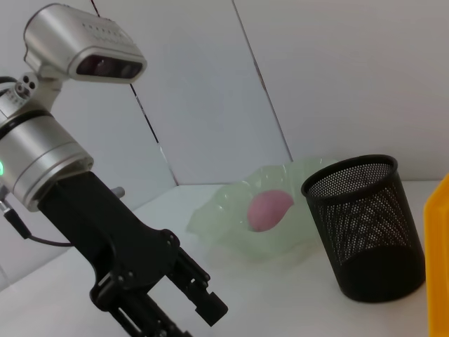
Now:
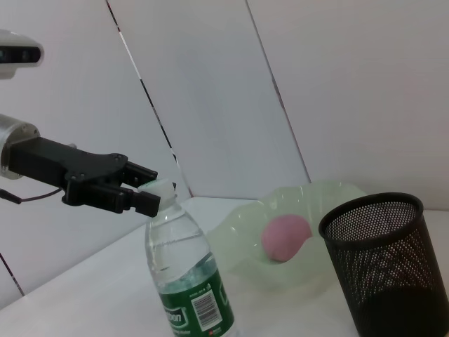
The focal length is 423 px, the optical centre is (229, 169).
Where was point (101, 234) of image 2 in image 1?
hidden
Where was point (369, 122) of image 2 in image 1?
[347, 99]
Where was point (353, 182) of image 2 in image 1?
[334, 159]
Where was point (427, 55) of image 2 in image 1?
[400, 30]
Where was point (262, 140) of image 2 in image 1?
[245, 123]
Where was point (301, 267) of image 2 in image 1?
[285, 235]
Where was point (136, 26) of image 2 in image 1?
[118, 15]
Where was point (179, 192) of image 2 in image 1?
[165, 181]
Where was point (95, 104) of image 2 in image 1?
[78, 93]
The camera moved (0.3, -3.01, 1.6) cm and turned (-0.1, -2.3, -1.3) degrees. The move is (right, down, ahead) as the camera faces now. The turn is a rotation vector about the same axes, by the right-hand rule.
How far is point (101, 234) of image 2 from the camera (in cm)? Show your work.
Same point in image 1: hidden, so can't triangulate
Depth ≈ 89.8 cm
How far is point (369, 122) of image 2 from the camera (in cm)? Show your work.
Same point in image 1: (347, 99)
Lens distortion: small
Without the rotation = (347, 99) rotated by (0.1, 2.3, 1.3) degrees = (367, 100)
Parallax in y = 100 - 122 = -22 px
Pixels from centre = 100 - 169 = -69 px
Depth = (focal length * move down - pixels from centre * move ahead) / parallax = (423 * (-3.01) - (-69) * 1.6) / (-22) = (-1273.23 - (-110.4)) / (-22) = -1162.83 / (-22) = 52.9 cm
